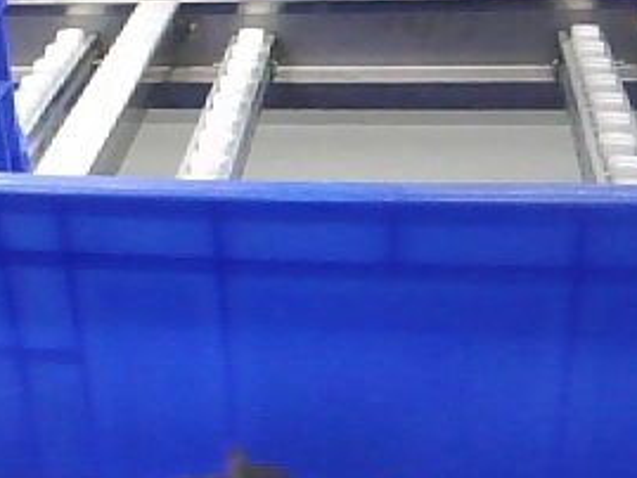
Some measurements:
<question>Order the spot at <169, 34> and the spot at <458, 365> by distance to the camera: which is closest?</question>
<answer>The spot at <458, 365></answer>
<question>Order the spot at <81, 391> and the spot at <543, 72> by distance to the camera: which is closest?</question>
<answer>The spot at <81, 391></answer>
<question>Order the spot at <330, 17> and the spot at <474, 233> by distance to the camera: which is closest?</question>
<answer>The spot at <474, 233></answer>
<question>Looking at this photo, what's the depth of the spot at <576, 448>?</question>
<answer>19.9in</answer>
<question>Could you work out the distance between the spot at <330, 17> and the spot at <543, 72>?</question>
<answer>8.2in</answer>
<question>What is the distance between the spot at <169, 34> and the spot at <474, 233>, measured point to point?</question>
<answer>27.5in</answer>
